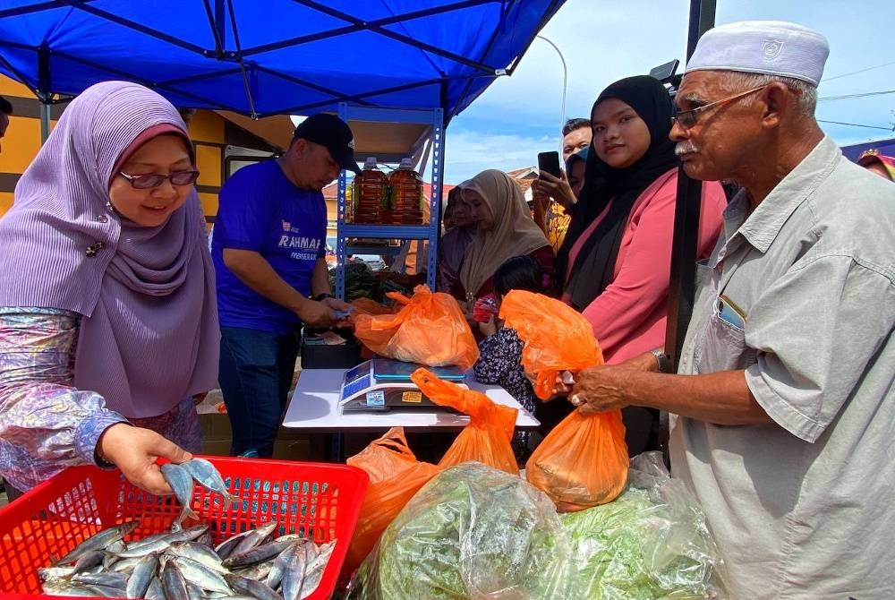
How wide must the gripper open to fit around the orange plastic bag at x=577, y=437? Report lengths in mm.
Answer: 191 millimeters
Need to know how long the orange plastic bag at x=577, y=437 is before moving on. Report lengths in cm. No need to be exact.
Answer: 39 centimeters
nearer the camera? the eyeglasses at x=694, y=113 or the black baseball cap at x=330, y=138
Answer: the eyeglasses
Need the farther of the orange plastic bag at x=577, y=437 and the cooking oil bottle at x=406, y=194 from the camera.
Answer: the cooking oil bottle
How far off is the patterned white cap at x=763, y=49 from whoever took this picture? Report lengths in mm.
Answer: 1054 millimeters
